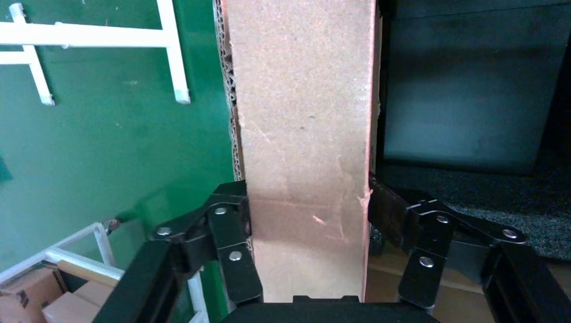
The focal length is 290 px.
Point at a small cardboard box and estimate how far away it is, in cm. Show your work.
Pixel: (303, 134)
Edges: (242, 151), (369, 151)
Span in pixels = 369 - 242 = 127 px
Actual span ≈ 5.5 cm
Distance from the camera = focal length * actual span / span in pixels = 290 * 5.5 / 127 = 12.6 cm
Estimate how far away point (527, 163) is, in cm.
33.7
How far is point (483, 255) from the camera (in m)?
0.102
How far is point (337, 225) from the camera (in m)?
0.133
